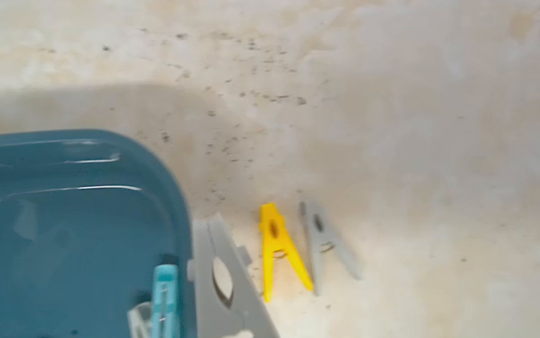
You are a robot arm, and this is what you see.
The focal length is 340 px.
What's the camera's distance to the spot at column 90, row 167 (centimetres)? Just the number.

19.5

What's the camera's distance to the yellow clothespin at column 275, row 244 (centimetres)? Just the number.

20.9

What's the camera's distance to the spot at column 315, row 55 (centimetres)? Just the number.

23.8

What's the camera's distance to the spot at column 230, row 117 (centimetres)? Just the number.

22.4

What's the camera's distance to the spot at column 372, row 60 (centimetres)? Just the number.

24.4

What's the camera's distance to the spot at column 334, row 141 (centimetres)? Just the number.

23.3

